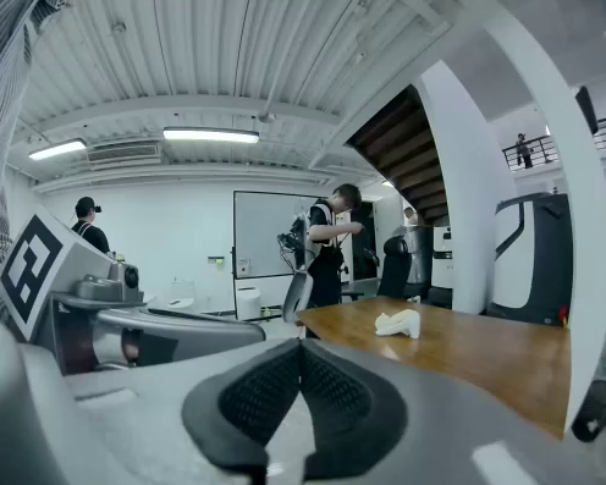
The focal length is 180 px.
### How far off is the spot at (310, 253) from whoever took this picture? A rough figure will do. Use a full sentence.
The z-distance from the camera to the spot at (310, 253) is 1.39 m.

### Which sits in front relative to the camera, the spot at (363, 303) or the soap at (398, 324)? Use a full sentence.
Of the spot at (363, 303) and the soap at (398, 324), the lower depth value goes to the soap at (398, 324).

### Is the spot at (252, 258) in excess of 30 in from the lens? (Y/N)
Y

